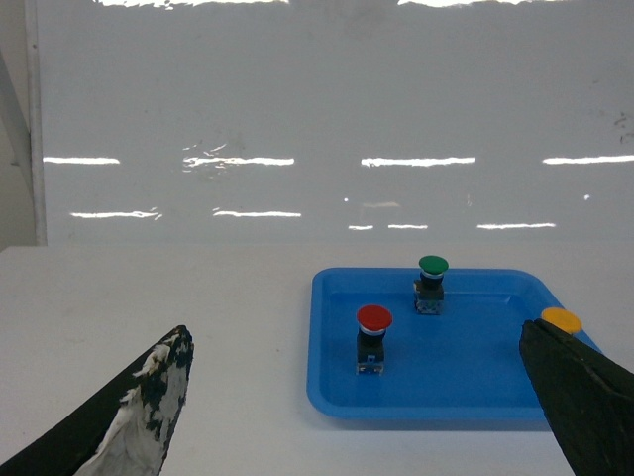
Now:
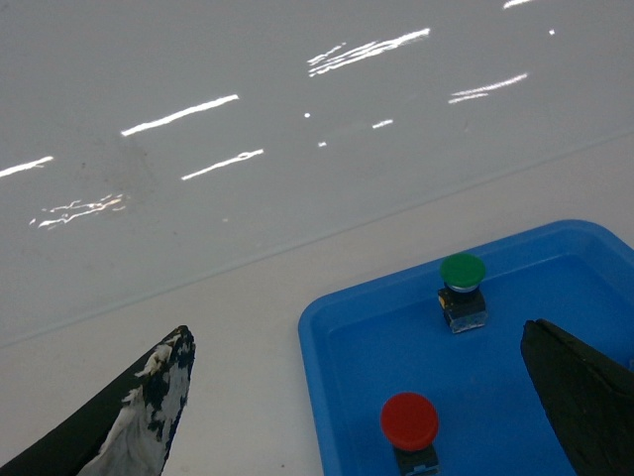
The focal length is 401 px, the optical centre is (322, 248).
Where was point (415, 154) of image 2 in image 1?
[427, 208]
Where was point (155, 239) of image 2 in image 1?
[225, 207]
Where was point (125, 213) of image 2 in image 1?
[213, 182]
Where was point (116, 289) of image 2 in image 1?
[183, 233]
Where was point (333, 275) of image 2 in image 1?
[344, 266]
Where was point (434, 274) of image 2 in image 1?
[415, 276]
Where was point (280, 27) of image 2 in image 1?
[361, 97]
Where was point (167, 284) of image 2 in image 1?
[221, 242]
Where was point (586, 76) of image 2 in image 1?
[562, 194]
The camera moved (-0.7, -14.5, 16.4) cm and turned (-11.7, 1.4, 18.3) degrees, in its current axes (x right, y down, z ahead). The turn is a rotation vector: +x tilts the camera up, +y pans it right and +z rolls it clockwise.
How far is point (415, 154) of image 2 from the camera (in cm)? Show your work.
In image 1: (427, 208)
Lens distortion: small
Without the rotation = (427, 208) rotated by (11.7, -1.4, -18.3) degrees = (390, 93)
Shift in y = 93 - 154 = -61 px
Pixels from centre = 93 - 248 = -155 px
Depth = (focal length * move down - pixels from centre * move ahead) / shift = (401 * (-14.5) - (-155) * 16.4) / (-61) = (-5814.5 - (-2542)) / (-61) = -3272.5 / (-61) = 53.6 cm
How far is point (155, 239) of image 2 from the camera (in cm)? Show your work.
In image 1: (225, 207)
Lens distortion: small
Without the rotation = (225, 207) rotated by (11.7, -1.4, -18.3) degrees = (189, 158)
Shift in y = 158 - 239 = -81 px
Pixels from centre = 158 - 248 = -90 px
Depth = (focal length * move down - pixels from centre * move ahead) / shift = (401 * (-14.5) - (-90) * 16.4) / (-81) = (-5814.5 - (-1476)) / (-81) = -4338.5 / (-81) = 53.6 cm
